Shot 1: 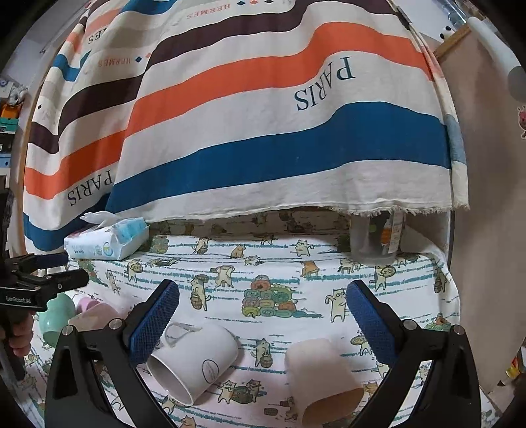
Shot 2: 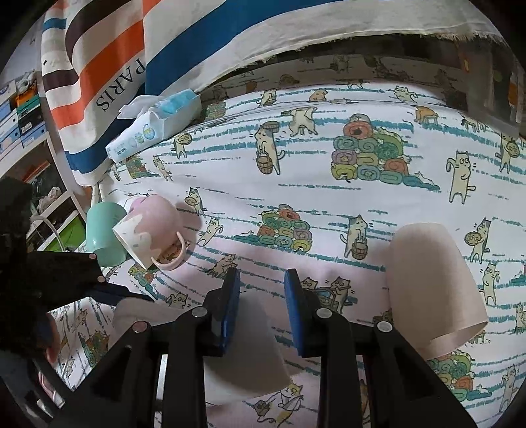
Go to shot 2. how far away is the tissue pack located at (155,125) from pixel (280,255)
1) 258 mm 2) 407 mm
1
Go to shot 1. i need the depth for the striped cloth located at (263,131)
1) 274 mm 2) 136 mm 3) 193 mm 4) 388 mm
1
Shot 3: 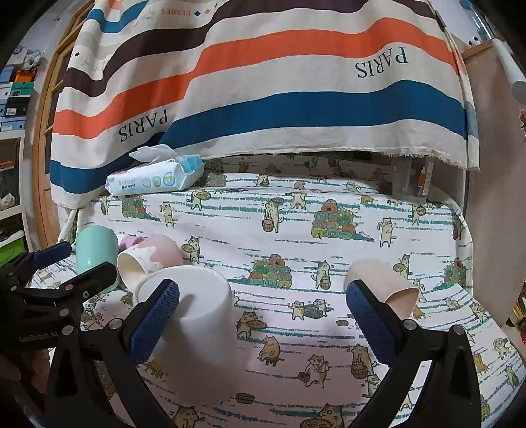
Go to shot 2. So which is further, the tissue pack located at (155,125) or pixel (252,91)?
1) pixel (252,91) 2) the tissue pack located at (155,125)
1
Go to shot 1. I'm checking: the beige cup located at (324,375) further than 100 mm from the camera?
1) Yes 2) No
1
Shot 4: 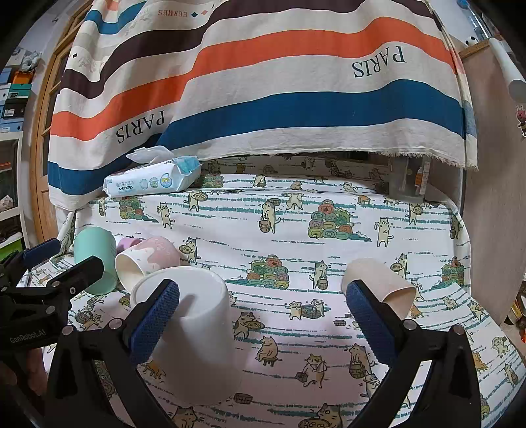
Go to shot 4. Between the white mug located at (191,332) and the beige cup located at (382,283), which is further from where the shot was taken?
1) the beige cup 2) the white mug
1
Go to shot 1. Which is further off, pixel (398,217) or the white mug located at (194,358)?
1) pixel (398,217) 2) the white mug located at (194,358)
1
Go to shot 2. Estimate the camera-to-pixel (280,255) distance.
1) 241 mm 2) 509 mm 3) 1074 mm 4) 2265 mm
1
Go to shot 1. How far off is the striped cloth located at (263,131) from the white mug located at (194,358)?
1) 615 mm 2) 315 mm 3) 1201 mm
2
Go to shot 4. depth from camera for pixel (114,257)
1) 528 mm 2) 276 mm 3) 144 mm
2
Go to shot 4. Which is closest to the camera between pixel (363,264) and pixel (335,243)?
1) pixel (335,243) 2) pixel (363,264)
2
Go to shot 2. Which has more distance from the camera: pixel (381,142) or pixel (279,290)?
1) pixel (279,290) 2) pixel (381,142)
1
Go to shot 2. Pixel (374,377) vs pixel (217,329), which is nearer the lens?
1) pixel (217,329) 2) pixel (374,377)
2
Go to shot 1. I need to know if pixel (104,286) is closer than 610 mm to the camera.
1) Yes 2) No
1
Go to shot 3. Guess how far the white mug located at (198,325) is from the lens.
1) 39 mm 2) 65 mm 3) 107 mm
3
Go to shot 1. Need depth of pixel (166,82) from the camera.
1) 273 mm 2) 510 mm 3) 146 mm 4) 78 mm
1
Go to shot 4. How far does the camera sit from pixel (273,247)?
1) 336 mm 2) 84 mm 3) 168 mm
1
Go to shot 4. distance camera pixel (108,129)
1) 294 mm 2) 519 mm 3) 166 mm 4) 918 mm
1
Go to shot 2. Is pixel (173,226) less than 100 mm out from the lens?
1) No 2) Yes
1
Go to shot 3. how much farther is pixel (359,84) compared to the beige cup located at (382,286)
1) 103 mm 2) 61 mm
2
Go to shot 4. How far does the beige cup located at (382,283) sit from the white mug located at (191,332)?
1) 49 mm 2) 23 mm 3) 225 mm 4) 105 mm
3
